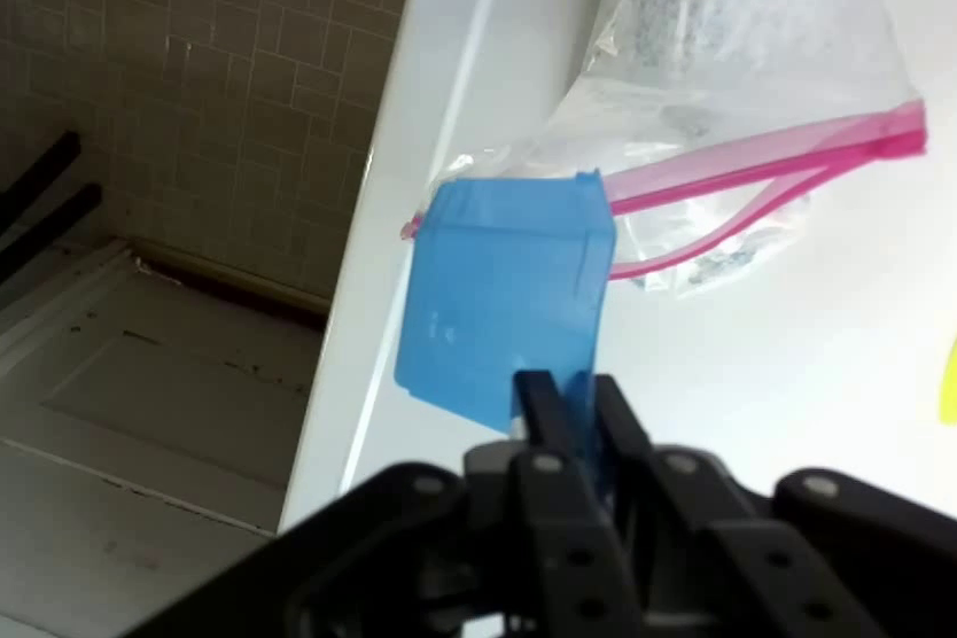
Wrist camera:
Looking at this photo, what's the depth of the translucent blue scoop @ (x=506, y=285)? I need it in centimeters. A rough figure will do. 17
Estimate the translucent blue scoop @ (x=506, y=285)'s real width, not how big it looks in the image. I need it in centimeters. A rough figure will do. 4
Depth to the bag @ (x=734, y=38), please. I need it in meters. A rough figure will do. 0.37
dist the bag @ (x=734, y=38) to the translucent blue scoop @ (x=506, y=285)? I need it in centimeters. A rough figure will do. 26
